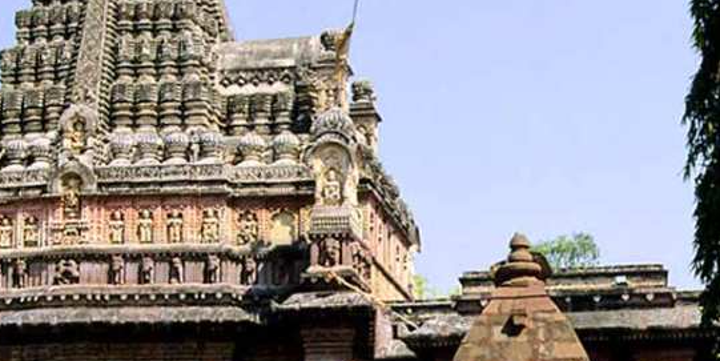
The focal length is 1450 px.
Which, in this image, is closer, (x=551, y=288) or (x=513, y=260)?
(x=513, y=260)

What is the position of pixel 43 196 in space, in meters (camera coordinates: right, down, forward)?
(-7.28, 0.37, 34.10)

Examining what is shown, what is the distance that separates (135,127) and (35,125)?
2556mm

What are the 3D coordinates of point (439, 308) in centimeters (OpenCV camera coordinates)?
(166, 265, 2997)

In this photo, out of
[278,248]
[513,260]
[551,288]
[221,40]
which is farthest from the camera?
[221,40]

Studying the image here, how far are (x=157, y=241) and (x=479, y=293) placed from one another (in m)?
8.81

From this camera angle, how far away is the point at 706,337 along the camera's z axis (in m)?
25.4

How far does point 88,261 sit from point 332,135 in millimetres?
6179

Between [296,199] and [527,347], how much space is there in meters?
19.3

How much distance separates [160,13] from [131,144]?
3.71m

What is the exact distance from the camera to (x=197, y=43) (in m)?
36.0

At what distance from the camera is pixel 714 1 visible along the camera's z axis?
18996mm

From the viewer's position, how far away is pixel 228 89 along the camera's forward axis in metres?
36.2

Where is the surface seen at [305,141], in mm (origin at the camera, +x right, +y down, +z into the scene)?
(-1266, -901, 34086)

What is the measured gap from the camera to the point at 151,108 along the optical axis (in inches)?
1389

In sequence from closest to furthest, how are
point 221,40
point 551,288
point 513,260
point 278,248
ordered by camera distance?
point 513,260
point 551,288
point 278,248
point 221,40

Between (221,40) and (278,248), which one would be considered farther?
(221,40)

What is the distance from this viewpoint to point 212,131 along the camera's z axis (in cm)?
3484

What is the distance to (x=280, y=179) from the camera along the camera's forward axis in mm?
33459

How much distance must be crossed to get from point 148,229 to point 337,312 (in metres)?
5.81

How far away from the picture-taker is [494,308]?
1461cm

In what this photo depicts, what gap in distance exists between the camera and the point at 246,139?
3471 cm
